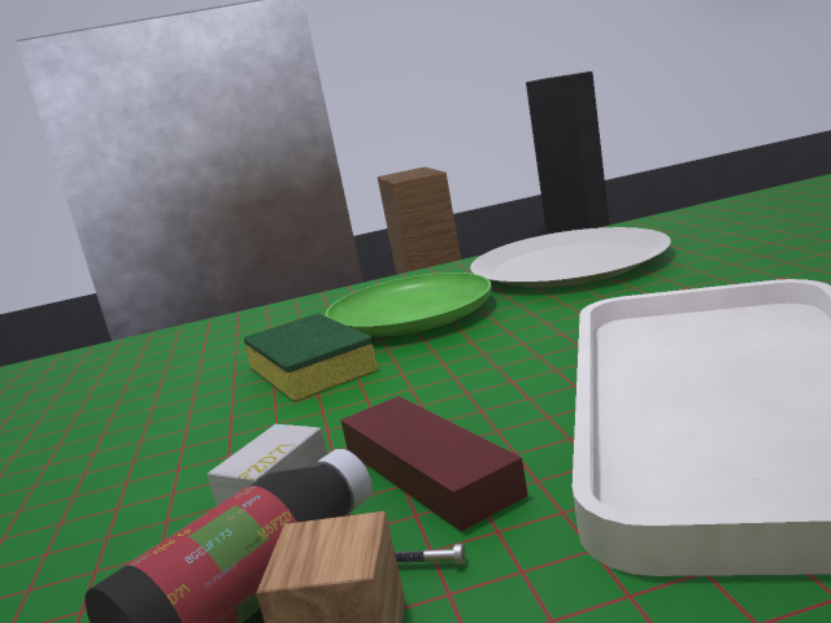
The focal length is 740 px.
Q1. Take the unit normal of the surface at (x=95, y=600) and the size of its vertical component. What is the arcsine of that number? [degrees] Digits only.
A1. 0

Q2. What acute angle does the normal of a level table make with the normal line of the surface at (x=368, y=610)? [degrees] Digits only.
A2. 90

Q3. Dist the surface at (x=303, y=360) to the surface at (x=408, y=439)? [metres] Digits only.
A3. 0.16

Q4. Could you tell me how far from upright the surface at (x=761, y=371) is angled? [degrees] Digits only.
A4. 90

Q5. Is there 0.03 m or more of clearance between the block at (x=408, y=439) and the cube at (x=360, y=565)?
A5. Yep

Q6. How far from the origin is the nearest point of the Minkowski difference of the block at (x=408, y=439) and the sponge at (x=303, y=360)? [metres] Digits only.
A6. 0.10

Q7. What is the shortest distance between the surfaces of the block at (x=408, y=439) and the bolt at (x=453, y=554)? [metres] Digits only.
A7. 0.02

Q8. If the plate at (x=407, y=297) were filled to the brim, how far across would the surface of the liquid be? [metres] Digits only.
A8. 0.15

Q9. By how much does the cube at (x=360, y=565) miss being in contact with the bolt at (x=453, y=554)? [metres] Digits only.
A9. 0.02

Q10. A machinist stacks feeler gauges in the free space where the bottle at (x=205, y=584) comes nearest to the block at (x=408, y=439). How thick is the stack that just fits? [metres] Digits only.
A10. 0.02

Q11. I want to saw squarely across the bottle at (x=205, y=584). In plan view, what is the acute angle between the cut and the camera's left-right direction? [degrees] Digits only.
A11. 42

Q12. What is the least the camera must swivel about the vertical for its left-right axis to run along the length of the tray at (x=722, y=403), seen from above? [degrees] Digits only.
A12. 77

